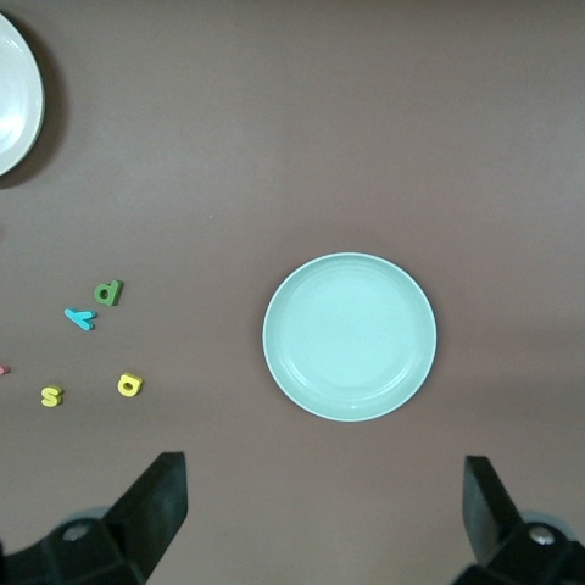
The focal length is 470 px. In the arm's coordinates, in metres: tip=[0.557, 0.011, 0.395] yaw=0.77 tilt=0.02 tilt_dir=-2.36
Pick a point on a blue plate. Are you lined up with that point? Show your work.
Blue plate: pixel (350, 322)
Going straight down, the gripper lands at: (353, 306)
Offset right in the picture ≈ -0.005 m
Offset up in the picture ≈ -0.019 m
Picture right, in the arm's axes = (cos(yaw), sin(yaw)) = (cos(0.77), sin(0.77)) = (0.718, 0.696)
Picture up, in the arm's axes = (-sin(yaw), cos(yaw)) = (-0.696, 0.718)
Move = offset right × picture right + offset up × picture up = -0.005 × (0.718, 0.696) + (-0.019) × (-0.696, 0.718) = (0.010, -0.017) m
Goal = tip + move = (0.557, 0.011) + (0.010, -0.017) = (0.567, -0.006) m
Distance to move = √(0.010² + (-0.017)²) = 0.01972 m
Lined up (within 0.02 m)? 0.01972 < 0.02, so yes
